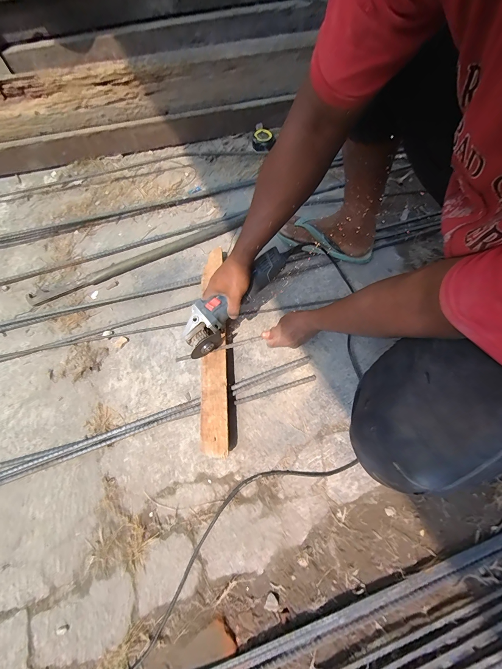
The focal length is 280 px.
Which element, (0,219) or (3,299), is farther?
(0,219)

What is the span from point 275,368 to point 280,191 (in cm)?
36.4

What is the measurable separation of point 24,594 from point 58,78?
1202 millimetres

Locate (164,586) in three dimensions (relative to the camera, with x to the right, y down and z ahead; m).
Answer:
(-0.159, 0.460, 0.512)

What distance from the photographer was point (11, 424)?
0.636 metres

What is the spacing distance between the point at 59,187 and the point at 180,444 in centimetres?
88.3

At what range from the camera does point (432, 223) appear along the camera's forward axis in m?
0.795

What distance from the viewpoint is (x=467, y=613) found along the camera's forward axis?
1.628 feet

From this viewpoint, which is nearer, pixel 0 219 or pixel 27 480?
pixel 27 480

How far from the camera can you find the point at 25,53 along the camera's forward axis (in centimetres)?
83.5

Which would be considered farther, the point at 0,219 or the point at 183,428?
the point at 0,219

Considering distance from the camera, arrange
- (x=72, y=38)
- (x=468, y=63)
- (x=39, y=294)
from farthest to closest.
1. (x=72, y=38)
2. (x=39, y=294)
3. (x=468, y=63)

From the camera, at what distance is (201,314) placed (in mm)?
559

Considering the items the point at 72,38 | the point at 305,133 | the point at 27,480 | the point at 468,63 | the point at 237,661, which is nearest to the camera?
the point at 468,63

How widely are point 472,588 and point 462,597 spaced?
0.089ft

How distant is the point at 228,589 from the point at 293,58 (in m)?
1.320

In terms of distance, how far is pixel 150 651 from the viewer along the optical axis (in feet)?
1.582

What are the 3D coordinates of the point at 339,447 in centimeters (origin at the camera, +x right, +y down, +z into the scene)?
(18.8, 24.2, 59.9)

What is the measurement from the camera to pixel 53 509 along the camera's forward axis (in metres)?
0.569

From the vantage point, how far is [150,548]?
0.537 meters

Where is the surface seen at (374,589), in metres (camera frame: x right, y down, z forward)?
(0.224, 0.462, 0.507)

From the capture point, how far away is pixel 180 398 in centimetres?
64.1

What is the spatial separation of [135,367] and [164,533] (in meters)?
0.350
